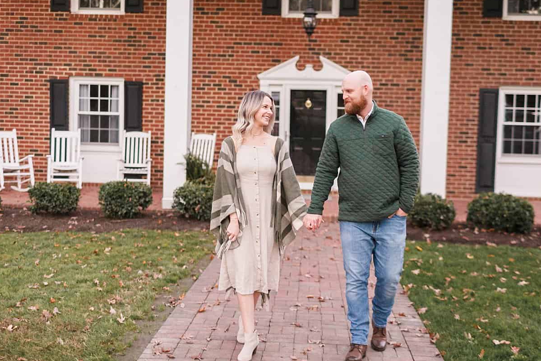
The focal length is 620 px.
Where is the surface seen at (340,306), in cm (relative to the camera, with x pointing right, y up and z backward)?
(61, -110, -547)

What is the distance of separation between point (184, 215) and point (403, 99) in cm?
537

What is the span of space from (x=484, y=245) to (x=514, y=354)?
4.01m

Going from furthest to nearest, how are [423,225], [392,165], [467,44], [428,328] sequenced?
[467,44] > [423,225] > [428,328] > [392,165]

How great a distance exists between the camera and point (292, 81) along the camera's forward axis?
40.8 feet

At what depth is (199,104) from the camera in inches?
497

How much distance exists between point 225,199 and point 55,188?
19.9 ft

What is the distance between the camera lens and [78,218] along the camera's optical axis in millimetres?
9343

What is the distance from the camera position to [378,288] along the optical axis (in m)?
4.31

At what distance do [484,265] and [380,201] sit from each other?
3571mm

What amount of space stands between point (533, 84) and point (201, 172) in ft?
22.6

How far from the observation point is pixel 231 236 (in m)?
4.06

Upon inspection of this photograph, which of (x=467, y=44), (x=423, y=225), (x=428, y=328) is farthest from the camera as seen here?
(x=467, y=44)

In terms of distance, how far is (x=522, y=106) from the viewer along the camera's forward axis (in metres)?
12.4

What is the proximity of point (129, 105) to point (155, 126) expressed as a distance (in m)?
0.68

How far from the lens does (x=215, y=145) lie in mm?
12501

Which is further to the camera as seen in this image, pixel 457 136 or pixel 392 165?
pixel 457 136

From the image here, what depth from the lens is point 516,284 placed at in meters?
6.29

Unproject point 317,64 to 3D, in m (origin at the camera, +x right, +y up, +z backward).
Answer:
(0.95, 2.34, -12.44)

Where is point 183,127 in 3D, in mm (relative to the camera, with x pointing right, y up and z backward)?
(-1398, 845, -9975)

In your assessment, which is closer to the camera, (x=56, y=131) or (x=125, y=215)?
(x=125, y=215)

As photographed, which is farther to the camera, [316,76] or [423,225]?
[316,76]

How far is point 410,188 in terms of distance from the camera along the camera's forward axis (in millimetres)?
4065
